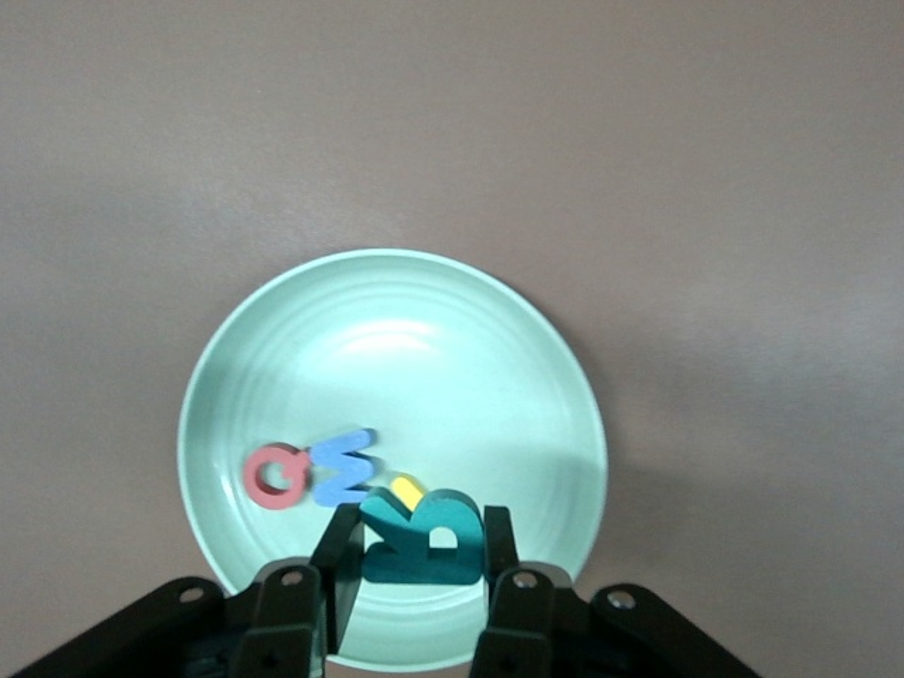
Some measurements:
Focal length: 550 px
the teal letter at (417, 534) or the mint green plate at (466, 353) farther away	mint green plate
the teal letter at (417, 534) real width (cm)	2.8
